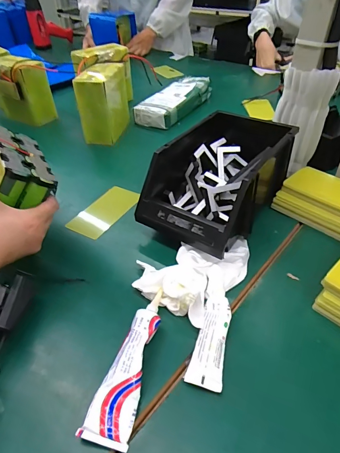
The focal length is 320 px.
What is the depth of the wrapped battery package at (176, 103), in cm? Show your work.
Opposite edges: (135, 124), (209, 78)
Physical size ≈ 24.4 cm
Size in pixels = √((209 - 135)² + (124 - 78)²) = 87 px
Distance from the camera = focal length · physical size / size in pixels = 320 · 24.4 / 87 = 89.7 cm
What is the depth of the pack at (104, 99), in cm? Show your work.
Opposite edges: (97, 63), (106, 145)
Physical size ≈ 19.9 cm
Size in pixels = √((106 - 97)² + (145 - 63)²) = 82 px
Distance from the camera = focal length · physical size / size in pixels = 320 · 19.9 / 82 = 77.7 cm
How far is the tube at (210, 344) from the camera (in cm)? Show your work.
Opposite edges: (223, 296), (208, 390)
Physical size ≈ 11.0 cm
Size in pixels = √((223 - 208)² + (390 - 296)²) = 95 px
Distance from the camera = focal length · physical size / size in pixels = 320 · 11.0 / 95 = 37.1 cm
